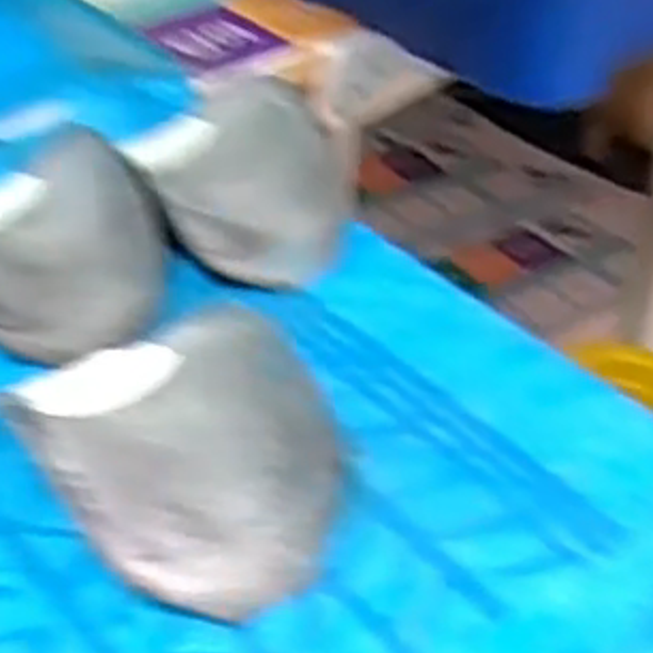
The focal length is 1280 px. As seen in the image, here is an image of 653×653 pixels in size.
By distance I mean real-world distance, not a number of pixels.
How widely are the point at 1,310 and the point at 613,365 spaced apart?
0.70 meters

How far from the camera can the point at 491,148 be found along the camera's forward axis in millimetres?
2147

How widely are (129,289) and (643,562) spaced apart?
0.23m

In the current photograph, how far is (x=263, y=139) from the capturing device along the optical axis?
23.94 inches

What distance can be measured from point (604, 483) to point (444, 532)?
0.07 meters

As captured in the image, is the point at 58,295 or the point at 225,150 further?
the point at 225,150

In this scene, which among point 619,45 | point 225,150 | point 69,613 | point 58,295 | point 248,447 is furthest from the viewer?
point 619,45

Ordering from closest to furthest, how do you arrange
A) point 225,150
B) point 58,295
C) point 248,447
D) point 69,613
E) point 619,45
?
point 69,613 → point 248,447 → point 58,295 → point 225,150 → point 619,45

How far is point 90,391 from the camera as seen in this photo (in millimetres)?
490

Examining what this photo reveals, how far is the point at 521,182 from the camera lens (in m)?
1.99

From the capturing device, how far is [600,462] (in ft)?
1.59

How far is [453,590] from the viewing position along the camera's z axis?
1.407ft

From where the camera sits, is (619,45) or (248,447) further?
(619,45)

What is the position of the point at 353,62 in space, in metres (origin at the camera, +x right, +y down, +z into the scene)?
(0.016, -0.159, 0.788)

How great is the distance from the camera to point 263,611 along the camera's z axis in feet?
1.36

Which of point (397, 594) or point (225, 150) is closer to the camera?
point (397, 594)

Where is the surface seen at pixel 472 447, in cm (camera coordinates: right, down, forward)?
(5.5, 4.6, 48.7)

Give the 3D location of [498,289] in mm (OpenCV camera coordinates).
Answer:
(241, -52, 1839)

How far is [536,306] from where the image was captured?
1.79 meters

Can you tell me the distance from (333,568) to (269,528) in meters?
0.03

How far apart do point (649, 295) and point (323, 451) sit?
0.90 metres

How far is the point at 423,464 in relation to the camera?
47.8cm

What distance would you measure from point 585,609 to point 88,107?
0.39 meters
